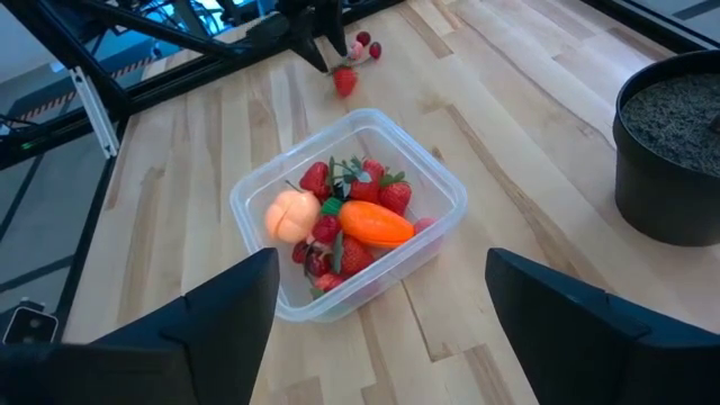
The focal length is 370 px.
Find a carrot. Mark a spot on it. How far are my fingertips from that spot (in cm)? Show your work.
Where the fingertips would meet: at (394, 264), depth ≈ 10.9 cm
Carrot: at (371, 223), depth ≈ 31.9 cm
Forward = object depth - fingertip depth = 31.9 - 10.9 = 21.0 cm
Right of the fingertips ≈ 0.1 cm
Down from the fingertips ≈ 0.0 cm
Total distance = √(forward² + right² + down²) = √(21.0² + 0.1² + 0.0²) = 21.0 cm
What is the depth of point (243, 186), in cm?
35.1
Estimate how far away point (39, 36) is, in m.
0.539
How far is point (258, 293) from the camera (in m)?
0.086
